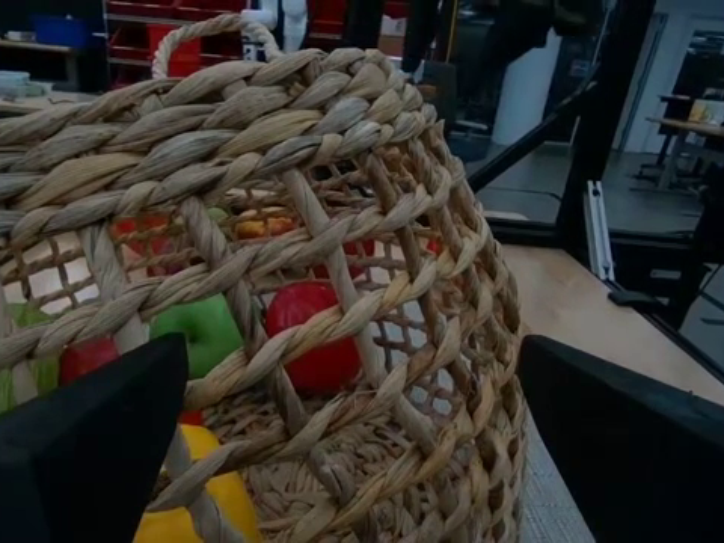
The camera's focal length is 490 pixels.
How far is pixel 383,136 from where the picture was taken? That's 0.145 m.
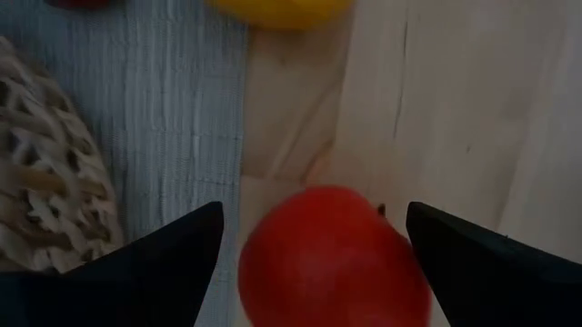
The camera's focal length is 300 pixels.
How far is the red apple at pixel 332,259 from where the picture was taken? That's 0.091 m.
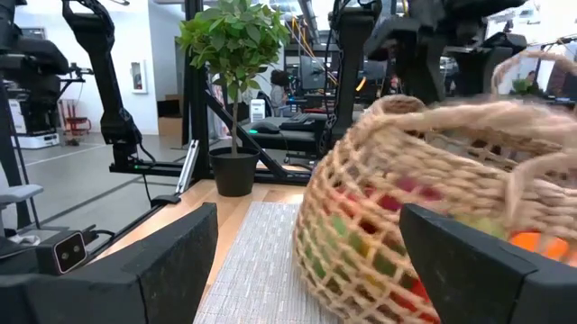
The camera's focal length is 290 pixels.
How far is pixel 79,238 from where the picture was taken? That's 0.400 m.
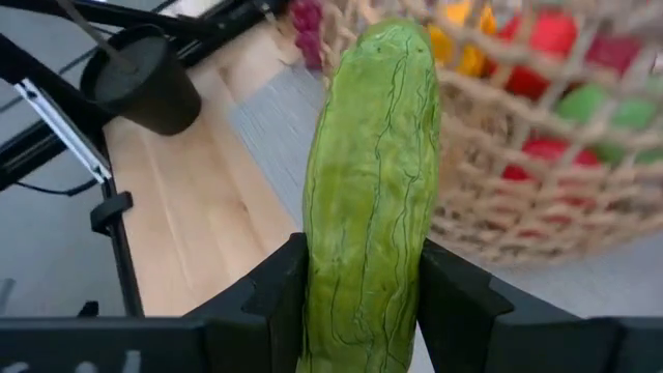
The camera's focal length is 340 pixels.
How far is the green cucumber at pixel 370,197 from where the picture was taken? That's 0.088 m.
